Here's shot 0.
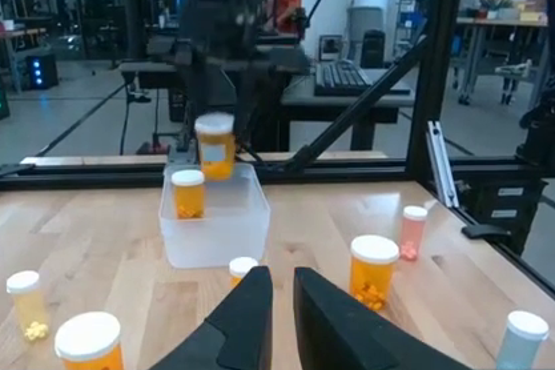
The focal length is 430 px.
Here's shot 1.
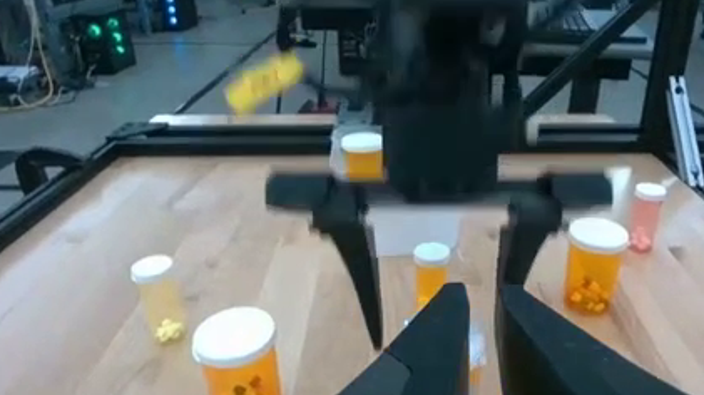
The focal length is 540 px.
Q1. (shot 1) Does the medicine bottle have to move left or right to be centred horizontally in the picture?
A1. Right

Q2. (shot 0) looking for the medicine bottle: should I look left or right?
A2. Right

